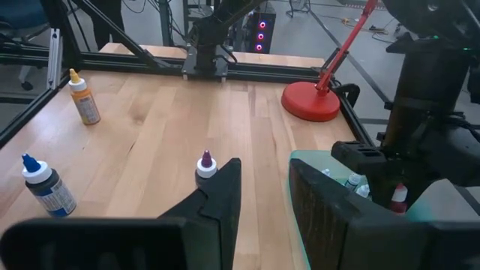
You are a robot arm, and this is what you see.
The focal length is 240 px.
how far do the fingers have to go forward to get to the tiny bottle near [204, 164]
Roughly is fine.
202 millimeters.
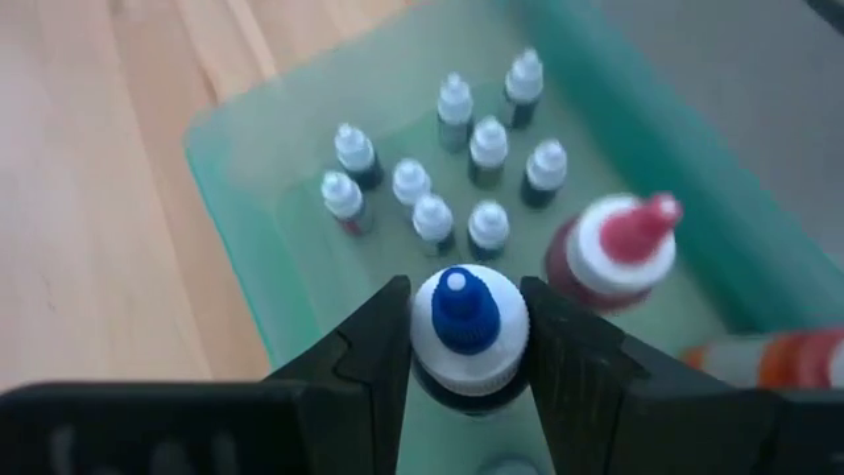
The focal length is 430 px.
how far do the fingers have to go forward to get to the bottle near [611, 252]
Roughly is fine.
13 millimeters.
